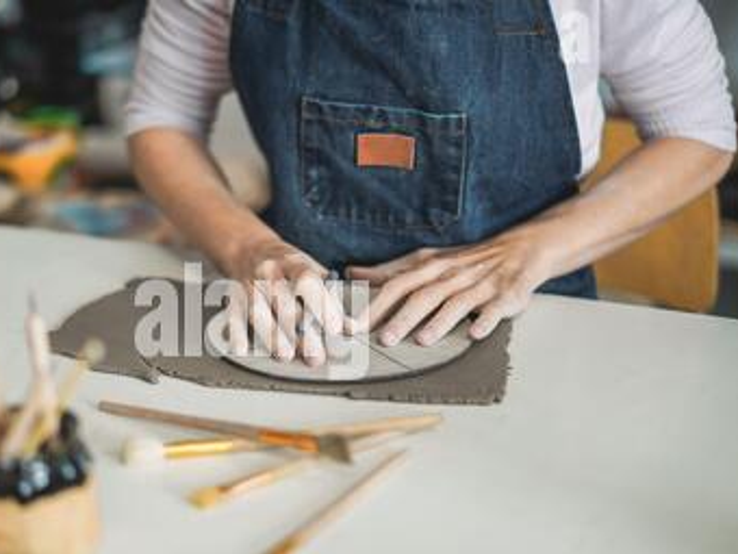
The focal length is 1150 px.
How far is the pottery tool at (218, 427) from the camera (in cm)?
87.0
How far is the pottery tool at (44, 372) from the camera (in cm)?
66.2
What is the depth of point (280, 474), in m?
0.818
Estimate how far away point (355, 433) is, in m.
0.865
